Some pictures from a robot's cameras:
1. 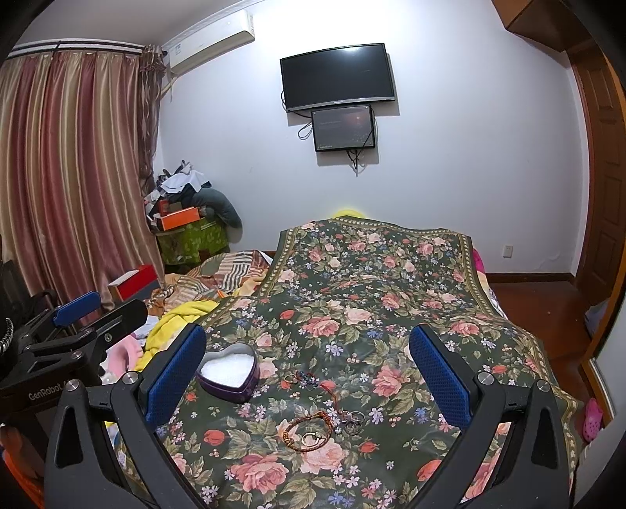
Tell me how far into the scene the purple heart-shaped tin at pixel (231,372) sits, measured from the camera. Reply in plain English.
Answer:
I'd say 32.3 cm.
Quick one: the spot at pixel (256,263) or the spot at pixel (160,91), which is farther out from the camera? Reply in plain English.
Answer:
My answer is the spot at pixel (160,91).
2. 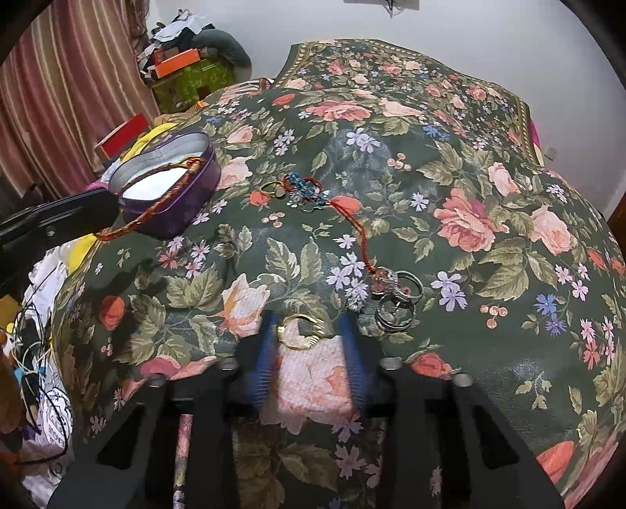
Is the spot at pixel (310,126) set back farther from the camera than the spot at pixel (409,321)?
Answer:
yes
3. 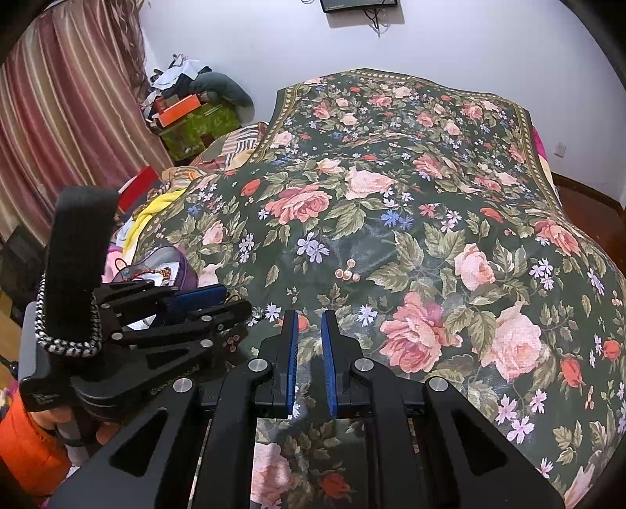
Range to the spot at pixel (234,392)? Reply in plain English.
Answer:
Maybe 6.6 cm.
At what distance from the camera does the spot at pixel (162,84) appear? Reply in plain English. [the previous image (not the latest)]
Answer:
The spot at pixel (162,84) sits about 106.9 cm away.
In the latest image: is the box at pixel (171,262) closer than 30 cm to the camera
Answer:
yes
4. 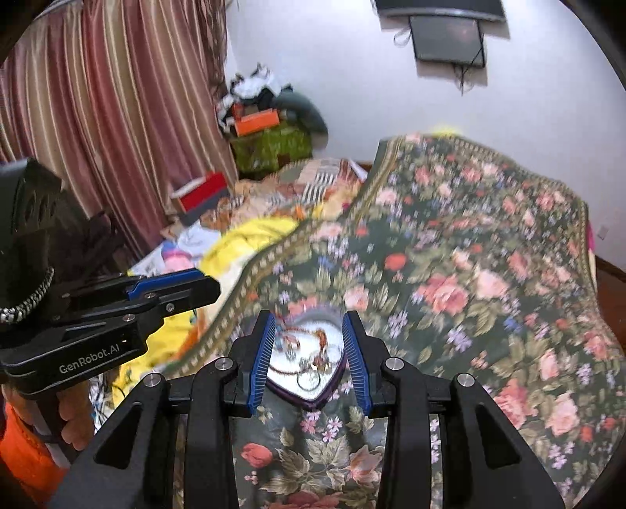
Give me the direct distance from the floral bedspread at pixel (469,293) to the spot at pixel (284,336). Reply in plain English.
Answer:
About 21.8 cm apart.
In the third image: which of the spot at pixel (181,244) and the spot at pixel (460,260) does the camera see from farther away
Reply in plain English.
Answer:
The spot at pixel (181,244).
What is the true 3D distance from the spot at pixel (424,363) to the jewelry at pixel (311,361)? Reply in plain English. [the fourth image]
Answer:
Estimated: 11.6 cm.
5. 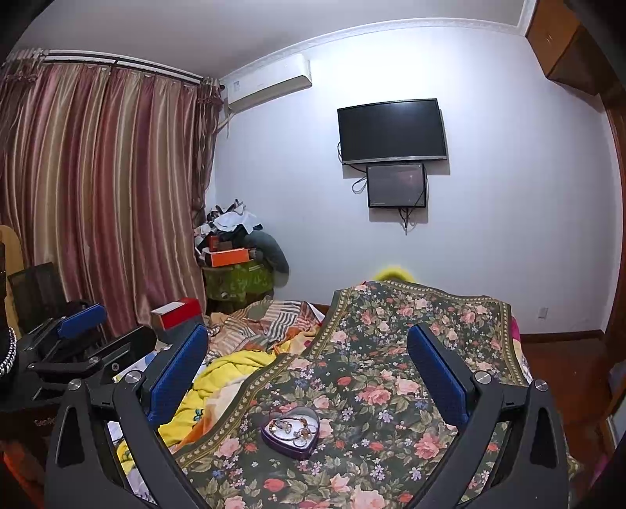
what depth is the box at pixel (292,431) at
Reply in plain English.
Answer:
Its depth is about 33.0 cm.
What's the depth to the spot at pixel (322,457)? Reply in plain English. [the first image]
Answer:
I'd estimate 21.1 cm.
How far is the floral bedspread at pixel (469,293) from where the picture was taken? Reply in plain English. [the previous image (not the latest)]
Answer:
It's 23.6 cm away.
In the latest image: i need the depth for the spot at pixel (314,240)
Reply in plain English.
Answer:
Depth: 187.8 cm.
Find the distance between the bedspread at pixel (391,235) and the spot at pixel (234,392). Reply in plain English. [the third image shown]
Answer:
Around 15.8 cm, point to point.
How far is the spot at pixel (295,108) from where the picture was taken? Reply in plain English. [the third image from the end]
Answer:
That's 54.0 cm.
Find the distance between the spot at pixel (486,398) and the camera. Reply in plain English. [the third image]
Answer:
I'd say 8.4 cm.
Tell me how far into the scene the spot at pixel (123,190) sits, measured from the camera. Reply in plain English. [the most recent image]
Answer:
About 139.7 cm from the camera.
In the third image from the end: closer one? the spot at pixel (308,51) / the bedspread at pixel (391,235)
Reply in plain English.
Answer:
I'd say the bedspread at pixel (391,235).
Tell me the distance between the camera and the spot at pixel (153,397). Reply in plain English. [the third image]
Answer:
Close to 8.1 cm.
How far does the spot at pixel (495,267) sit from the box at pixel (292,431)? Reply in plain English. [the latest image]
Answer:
It comes to 162.7 cm.
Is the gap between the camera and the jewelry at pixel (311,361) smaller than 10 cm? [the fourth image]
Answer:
no
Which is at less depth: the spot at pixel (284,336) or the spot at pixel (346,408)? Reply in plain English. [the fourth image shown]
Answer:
That would be the spot at pixel (346,408).
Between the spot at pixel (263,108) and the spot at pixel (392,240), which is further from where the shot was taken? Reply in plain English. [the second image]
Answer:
Farther: the spot at pixel (263,108)
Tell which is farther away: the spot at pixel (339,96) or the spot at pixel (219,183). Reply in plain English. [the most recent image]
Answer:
Looks like the spot at pixel (219,183).
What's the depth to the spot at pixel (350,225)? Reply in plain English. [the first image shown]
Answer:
96.3 cm, roughly.
